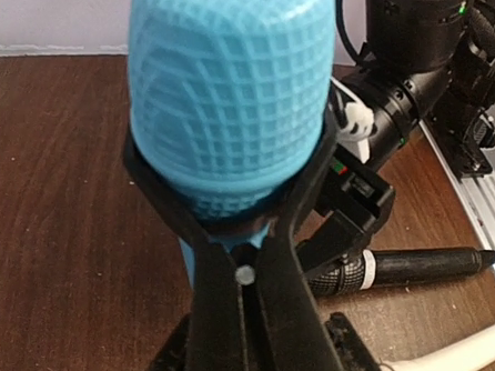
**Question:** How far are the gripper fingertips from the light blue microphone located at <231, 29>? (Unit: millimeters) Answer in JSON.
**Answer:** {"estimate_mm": 78}

